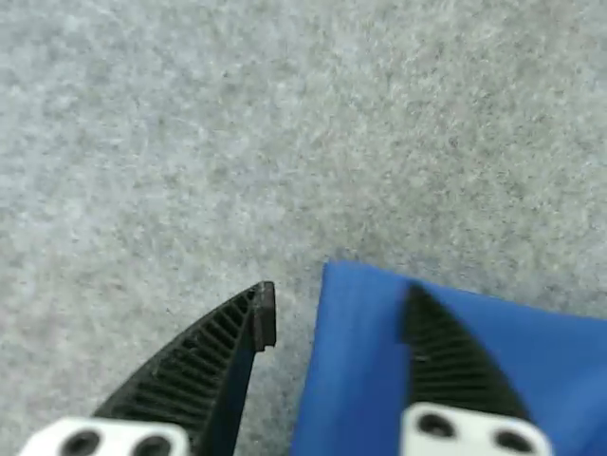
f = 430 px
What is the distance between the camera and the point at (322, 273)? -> 16.7 cm.
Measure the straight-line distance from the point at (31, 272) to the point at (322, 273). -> 10.3 cm.
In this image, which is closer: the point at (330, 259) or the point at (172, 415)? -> The point at (172, 415).
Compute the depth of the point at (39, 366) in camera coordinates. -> 15.5 cm.
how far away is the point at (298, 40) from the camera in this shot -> 15.3 cm.
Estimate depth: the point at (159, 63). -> 14.6 cm.
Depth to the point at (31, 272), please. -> 15.0 cm.
